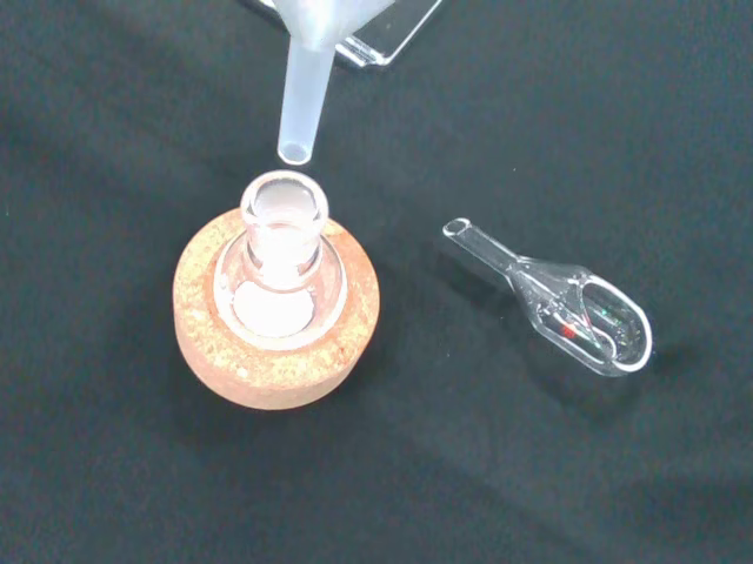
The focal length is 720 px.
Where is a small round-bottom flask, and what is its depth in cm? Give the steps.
Location: (275, 288)
Opposite edges: (197, 375), (349, 233)
Apparent size = √((349 − 197)² + (375 − 233)²) = 208 px
Real size ≈ 8.1 cm
Distance = focal length × real size / apparent size = 720 × 8.1 / 208 = 28.0 cm
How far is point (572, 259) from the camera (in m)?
0.35
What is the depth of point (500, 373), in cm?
31.6
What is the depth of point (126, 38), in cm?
34.1
